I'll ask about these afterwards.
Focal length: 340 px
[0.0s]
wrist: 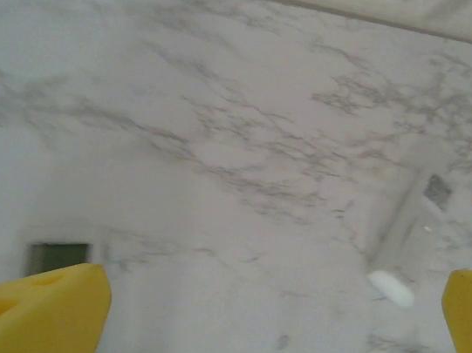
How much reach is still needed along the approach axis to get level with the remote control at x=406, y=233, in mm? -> Something like 208 millimeters.
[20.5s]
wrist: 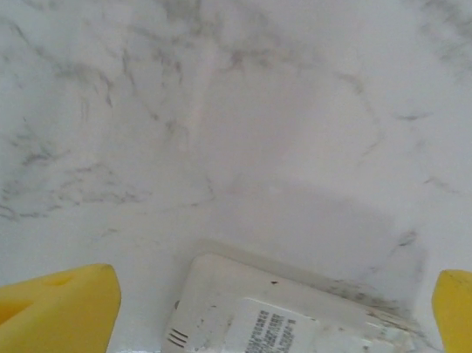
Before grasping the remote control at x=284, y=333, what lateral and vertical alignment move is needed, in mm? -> Roughly 4 millimeters to the right and 74 millimeters down.
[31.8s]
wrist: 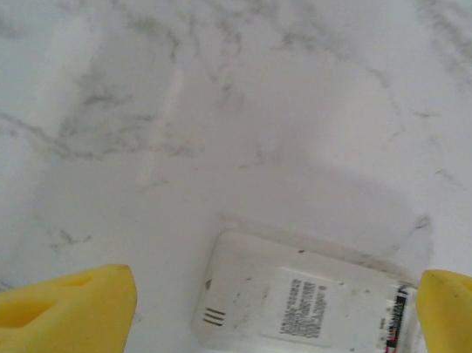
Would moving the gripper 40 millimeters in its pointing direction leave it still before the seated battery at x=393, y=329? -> yes
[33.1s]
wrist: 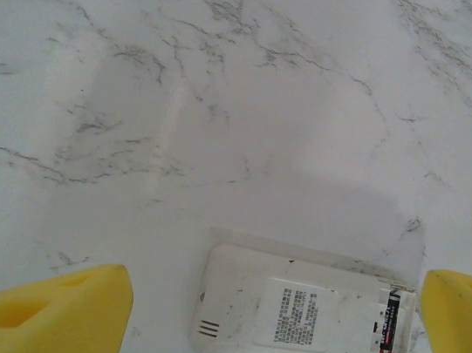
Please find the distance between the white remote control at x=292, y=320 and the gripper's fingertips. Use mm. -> Around 83 millimeters to the white remote control at x=292, y=320.
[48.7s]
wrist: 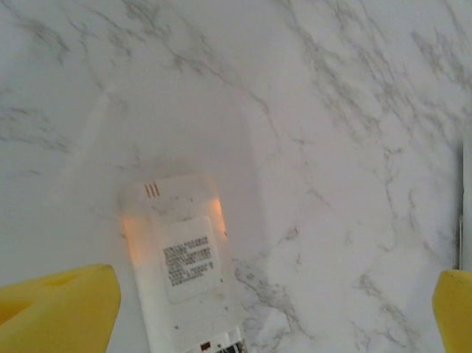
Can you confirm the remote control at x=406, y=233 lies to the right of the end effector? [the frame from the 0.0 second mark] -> yes
